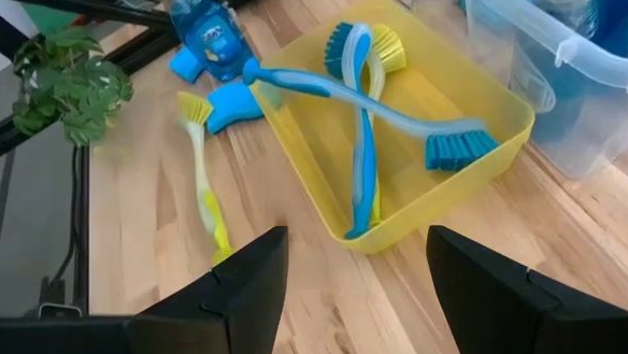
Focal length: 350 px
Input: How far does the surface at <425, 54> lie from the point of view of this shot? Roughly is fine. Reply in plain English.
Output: The photo places the surface at <425, 54> at a depth of 37 centimetres.
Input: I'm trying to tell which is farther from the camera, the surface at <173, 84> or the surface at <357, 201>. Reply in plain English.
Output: Of the surface at <173, 84> and the surface at <357, 201>, the more remote from the camera is the surface at <173, 84>.
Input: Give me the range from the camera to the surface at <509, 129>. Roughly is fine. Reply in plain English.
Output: Looking through the camera, the surface at <509, 129> is about 30 centimetres away.
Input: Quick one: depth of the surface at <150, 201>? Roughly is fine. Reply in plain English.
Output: Along the camera's viewing axis, the surface at <150, 201> is 47 centimetres out.
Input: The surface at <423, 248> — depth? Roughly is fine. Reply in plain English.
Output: The surface at <423, 248> sits 31 centimetres from the camera.
